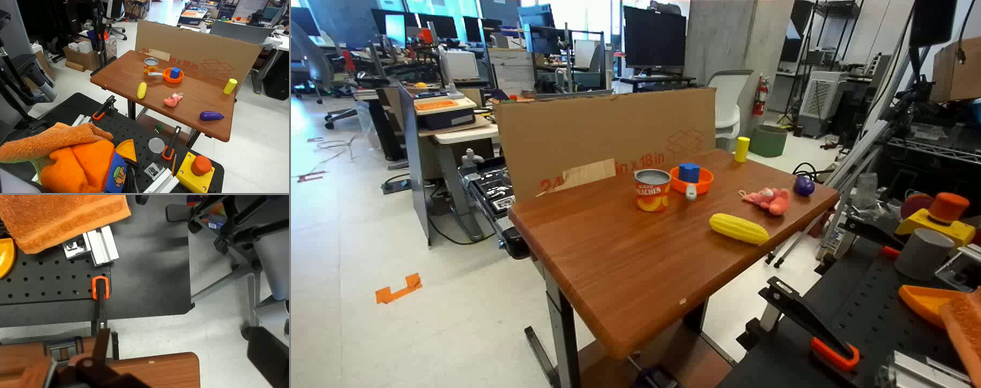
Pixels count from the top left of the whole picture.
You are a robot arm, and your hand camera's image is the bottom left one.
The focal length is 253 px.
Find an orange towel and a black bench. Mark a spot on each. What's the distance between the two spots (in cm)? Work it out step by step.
Orange towel: at (63, 216), depth ≈ 36.8 cm
Black bench: at (149, 288), depth ≈ 47.5 cm
Difference in the image plane ≈ 16.1 cm
Depth difference = 47.5 - 36.8 = 10.7 cm
Distance = sqrt(difference in the image plane^2 + depth difference^2) = sqrt(16.1^2 + 10.7^2) = 19.3 cm
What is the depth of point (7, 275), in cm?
42.0
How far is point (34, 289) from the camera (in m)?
0.429
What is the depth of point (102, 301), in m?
0.418
